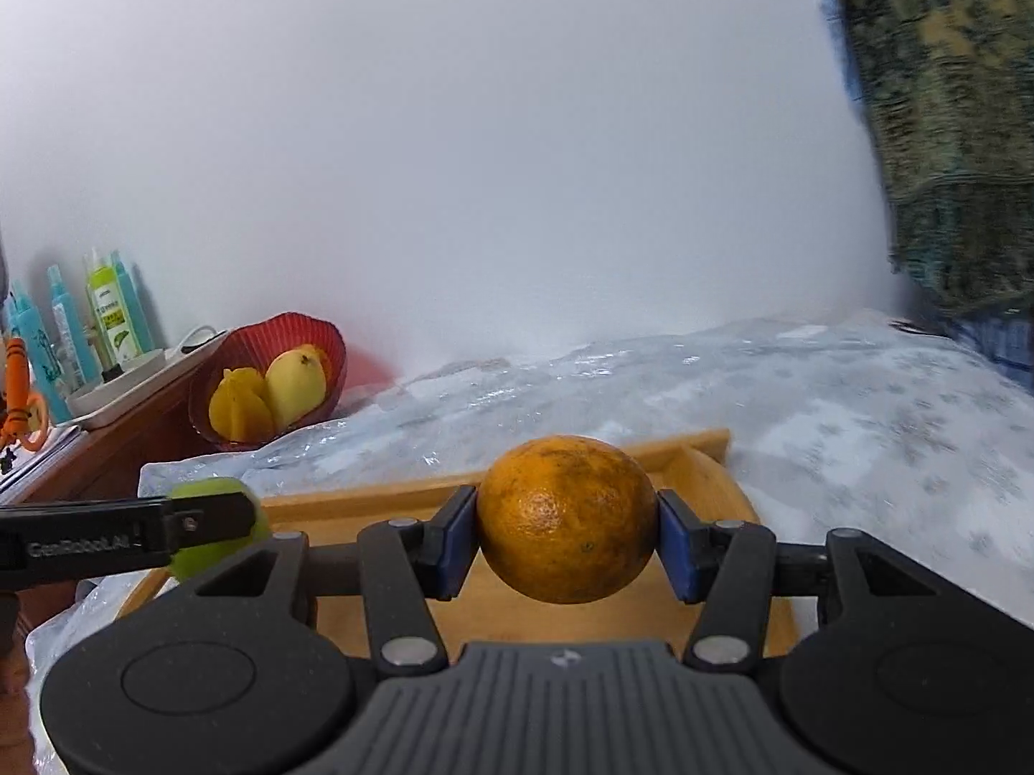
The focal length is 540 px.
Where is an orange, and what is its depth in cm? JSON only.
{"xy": [567, 512], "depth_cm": 11.8}
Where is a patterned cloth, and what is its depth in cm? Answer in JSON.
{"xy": [966, 139], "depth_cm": 40.8}
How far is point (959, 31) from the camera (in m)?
0.383
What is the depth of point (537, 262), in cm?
65.7
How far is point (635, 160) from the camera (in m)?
0.602
